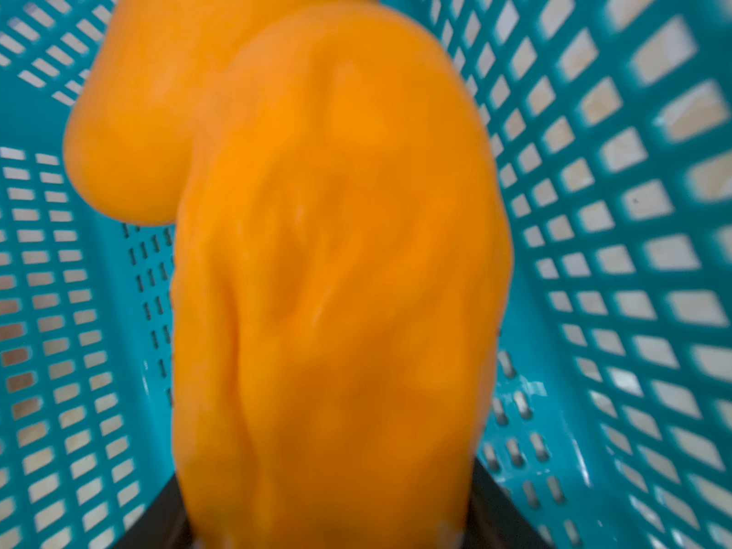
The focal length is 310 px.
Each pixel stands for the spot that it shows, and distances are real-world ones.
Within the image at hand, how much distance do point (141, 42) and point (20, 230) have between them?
0.420 ft

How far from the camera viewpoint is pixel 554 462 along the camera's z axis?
5.01 inches

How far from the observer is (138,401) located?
0.517 ft

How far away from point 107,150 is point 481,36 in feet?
0.418

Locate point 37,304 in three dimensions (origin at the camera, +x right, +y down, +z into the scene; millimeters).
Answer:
(-156, 14, 134)

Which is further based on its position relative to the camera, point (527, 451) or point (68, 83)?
point (68, 83)

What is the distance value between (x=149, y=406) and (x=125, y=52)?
15.6cm

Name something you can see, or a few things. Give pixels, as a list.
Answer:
- orange mango (341, 285)

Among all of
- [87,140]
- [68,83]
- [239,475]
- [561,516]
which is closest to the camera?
[239,475]

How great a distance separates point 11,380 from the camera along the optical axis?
12.1 centimetres

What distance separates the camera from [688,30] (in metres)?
0.055

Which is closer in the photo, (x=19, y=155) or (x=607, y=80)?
(x=607, y=80)

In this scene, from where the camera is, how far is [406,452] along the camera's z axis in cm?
5.3

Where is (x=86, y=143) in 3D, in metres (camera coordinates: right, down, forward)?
(-0.097, -0.042, 0.098)

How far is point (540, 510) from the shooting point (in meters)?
0.127

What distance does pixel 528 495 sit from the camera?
0.128 metres

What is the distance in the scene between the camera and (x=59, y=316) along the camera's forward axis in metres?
0.140

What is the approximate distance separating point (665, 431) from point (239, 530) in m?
0.116
